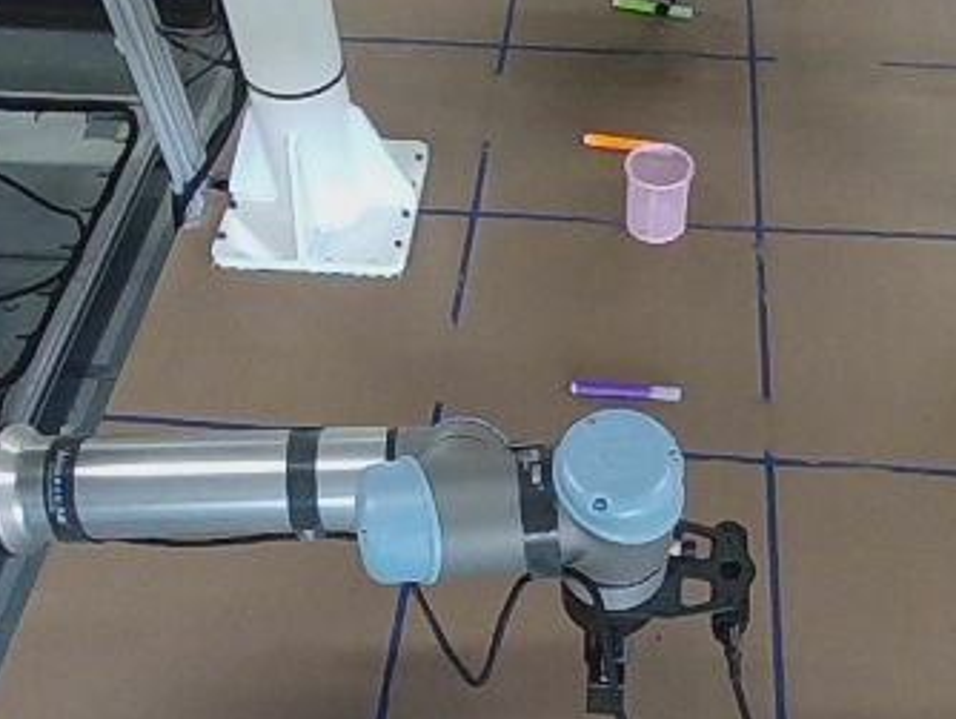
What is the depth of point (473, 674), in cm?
109.0
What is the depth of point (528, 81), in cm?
166.1
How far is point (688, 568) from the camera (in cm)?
73.6
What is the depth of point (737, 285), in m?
1.41
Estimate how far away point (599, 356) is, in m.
1.34
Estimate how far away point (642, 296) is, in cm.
139.5
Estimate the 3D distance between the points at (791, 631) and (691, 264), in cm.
55.4
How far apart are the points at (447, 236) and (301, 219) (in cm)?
19.6
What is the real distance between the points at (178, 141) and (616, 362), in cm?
64.6
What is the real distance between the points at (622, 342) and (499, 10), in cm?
77.5
